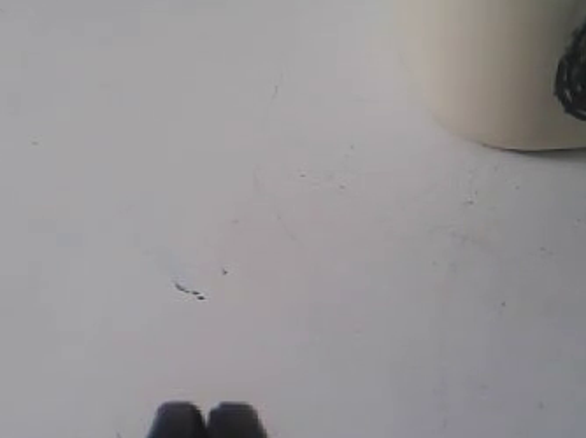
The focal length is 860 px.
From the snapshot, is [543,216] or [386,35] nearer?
[543,216]

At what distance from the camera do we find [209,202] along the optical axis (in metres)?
0.359

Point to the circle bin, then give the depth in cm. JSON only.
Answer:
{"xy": [513, 32], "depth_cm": 33.4}

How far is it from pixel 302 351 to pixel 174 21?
0.811 ft

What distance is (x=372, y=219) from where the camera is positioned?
0.351m

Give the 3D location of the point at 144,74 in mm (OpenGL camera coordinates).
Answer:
(-76, 74, -437)

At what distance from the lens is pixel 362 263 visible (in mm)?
331

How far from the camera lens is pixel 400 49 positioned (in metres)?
0.446

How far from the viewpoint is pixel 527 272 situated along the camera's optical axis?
0.327 meters

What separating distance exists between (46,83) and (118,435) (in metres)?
0.226

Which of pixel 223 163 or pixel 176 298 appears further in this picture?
pixel 223 163

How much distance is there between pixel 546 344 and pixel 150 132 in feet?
0.649

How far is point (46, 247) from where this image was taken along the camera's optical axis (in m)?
0.339

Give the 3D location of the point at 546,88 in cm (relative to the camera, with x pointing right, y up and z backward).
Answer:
(9.6, 5.0, -34.8)

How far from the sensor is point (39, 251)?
33.7 cm

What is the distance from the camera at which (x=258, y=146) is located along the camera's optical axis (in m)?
0.389

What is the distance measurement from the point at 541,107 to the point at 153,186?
159 mm
